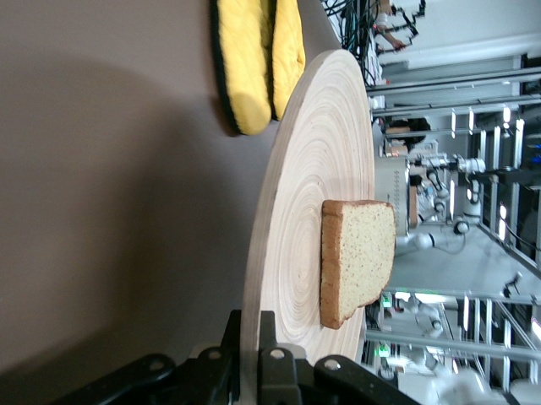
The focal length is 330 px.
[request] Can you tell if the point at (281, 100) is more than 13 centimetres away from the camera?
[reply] yes
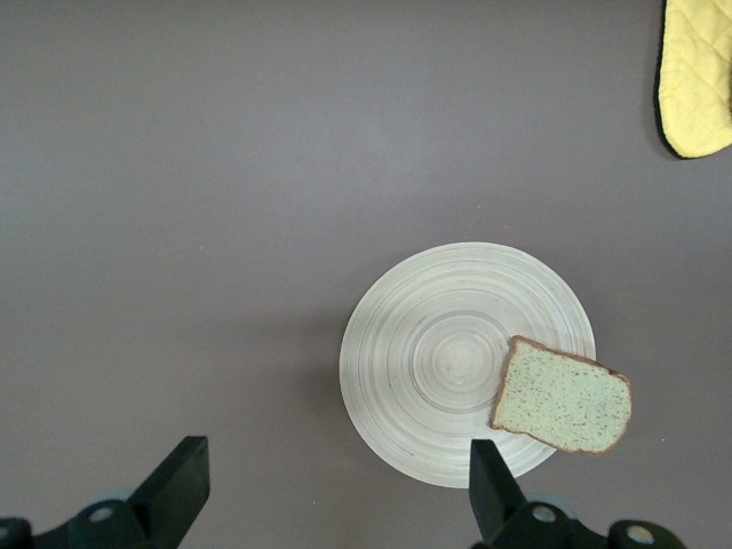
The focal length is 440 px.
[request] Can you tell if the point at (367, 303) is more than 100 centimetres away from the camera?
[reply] no
